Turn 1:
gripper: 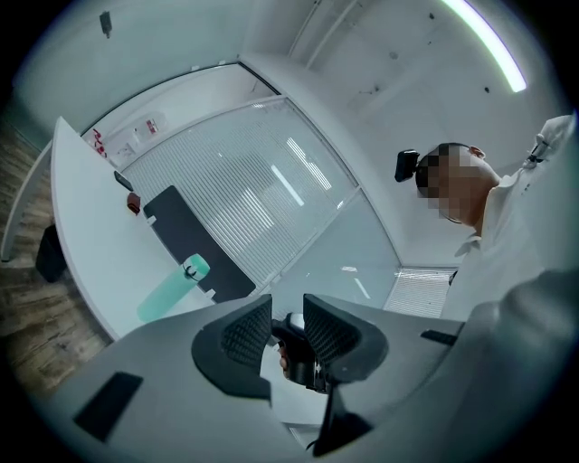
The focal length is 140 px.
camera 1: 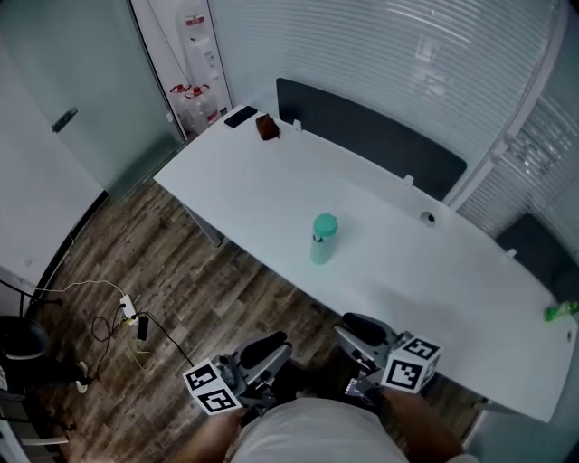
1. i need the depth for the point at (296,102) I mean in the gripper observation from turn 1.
45.6 inches
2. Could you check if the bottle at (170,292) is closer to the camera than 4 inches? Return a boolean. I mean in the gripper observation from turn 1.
false
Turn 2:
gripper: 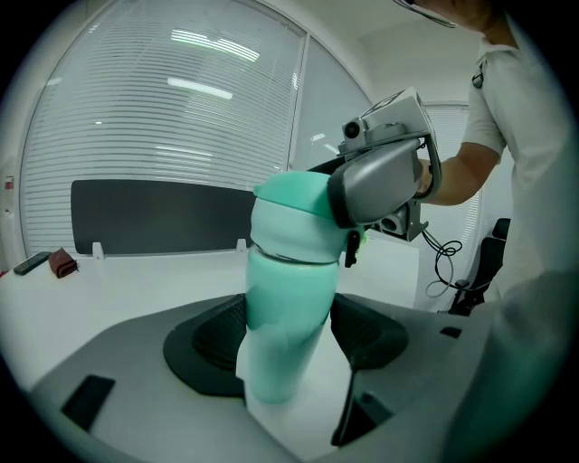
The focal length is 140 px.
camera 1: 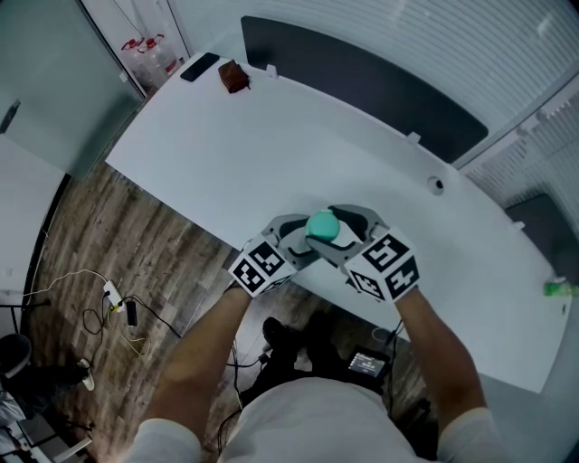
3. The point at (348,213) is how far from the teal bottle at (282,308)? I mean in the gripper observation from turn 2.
2.2 inches
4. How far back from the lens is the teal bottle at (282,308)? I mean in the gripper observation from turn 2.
2.6 inches
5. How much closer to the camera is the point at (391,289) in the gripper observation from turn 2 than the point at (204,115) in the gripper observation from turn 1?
17.0 inches
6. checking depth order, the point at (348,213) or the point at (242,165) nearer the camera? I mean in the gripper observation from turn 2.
the point at (348,213)
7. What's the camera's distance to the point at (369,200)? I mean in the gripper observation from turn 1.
54.0 inches
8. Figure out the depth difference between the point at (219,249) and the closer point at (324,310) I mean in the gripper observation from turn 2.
17.4 inches
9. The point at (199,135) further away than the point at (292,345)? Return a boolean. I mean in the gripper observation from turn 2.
true
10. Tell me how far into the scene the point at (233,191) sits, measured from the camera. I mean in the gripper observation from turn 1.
33.3 inches
